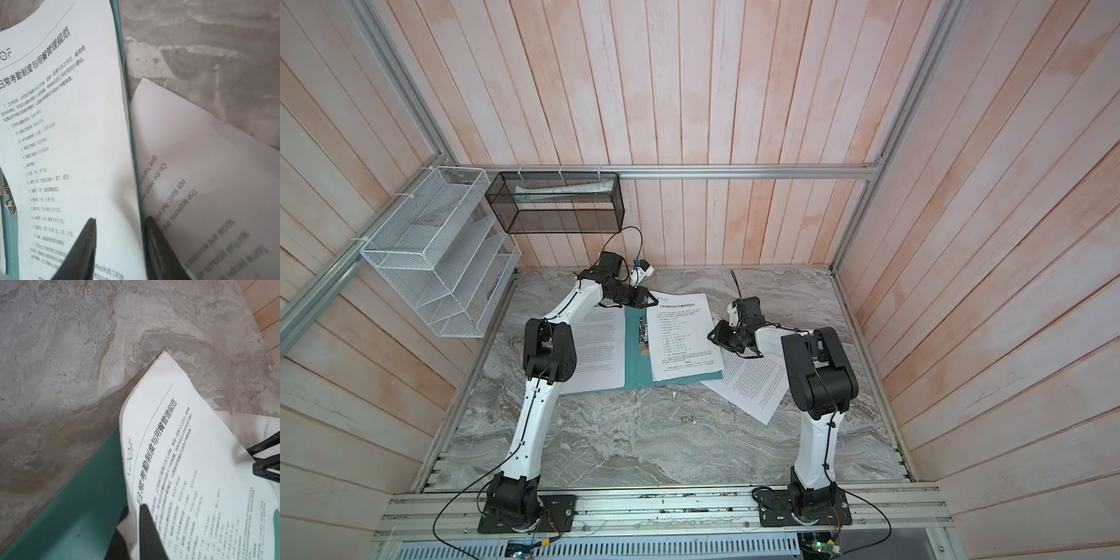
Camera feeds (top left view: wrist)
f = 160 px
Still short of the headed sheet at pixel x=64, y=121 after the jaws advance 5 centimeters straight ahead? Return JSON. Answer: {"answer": true}
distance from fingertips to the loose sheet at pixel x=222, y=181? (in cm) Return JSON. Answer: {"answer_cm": 6.2}
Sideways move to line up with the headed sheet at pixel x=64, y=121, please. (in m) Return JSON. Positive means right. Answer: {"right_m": -0.050}
